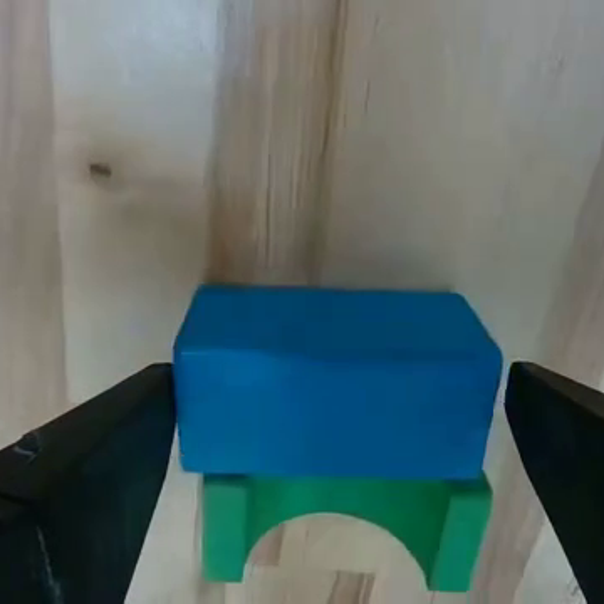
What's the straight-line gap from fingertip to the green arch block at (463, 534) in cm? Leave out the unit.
4.0
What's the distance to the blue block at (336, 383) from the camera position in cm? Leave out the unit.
9.8
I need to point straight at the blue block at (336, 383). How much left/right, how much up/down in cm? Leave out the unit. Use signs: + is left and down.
(0.4, -0.7)
